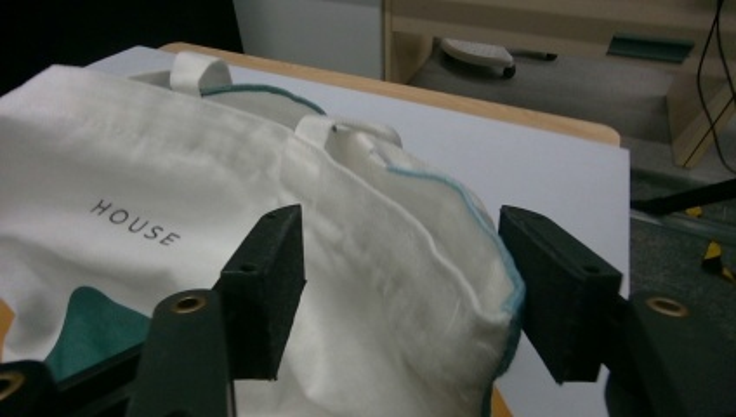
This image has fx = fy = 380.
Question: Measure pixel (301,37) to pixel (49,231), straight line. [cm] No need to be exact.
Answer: About 159 cm

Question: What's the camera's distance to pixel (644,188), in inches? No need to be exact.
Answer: About 49 in

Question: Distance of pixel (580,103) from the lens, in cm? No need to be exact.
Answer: About 164 cm

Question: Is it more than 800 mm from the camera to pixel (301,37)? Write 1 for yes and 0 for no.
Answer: 1

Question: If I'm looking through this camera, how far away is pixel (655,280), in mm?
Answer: About 1002 mm

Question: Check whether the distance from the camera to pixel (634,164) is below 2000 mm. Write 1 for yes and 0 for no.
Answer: 1

